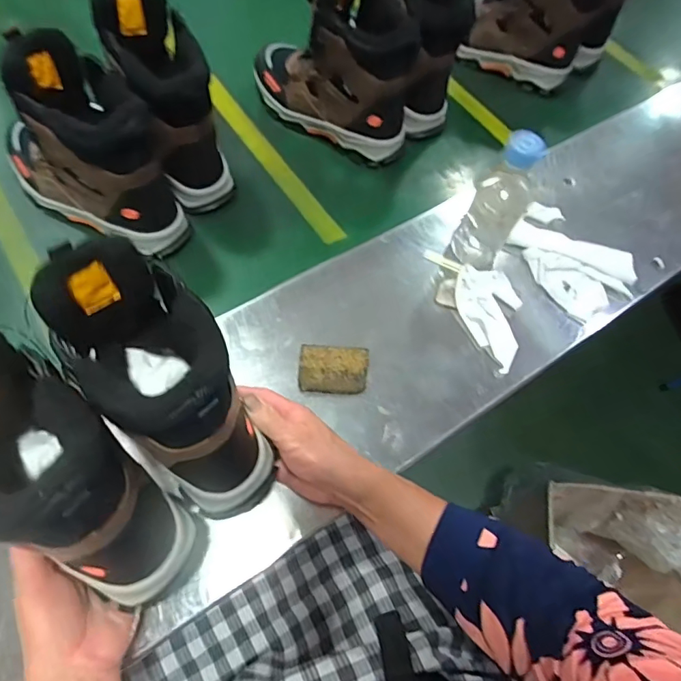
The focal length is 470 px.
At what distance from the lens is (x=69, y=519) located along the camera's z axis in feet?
0.758

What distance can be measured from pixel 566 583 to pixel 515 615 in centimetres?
4.2

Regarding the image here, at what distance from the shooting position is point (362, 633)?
424 mm

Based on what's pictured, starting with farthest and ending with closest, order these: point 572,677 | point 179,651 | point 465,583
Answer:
point 179,651
point 465,583
point 572,677

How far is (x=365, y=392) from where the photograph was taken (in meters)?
0.492

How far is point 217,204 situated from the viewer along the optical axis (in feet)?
1.979

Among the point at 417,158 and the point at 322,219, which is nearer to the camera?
the point at 322,219

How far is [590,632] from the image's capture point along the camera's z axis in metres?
0.306

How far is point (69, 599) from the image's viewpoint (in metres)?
0.330

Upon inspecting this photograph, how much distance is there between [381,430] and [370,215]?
32.5 cm

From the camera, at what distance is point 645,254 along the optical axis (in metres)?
0.611

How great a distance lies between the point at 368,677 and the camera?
37.6 cm

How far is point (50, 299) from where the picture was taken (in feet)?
0.943

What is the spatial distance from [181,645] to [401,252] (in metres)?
0.471

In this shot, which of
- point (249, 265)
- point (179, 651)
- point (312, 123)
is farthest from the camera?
point (312, 123)

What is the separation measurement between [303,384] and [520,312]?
26.0 centimetres

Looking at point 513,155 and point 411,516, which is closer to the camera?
point 411,516

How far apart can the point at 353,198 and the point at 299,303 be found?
212mm

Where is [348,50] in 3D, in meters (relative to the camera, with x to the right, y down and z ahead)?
(0.009, -0.334, 0.545)

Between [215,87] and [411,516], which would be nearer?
[411,516]

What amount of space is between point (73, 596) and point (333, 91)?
0.604 m

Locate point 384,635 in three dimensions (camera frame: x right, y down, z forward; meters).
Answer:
(0.037, 0.249, 0.400)

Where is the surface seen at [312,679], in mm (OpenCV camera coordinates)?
(-23, 271, 378)
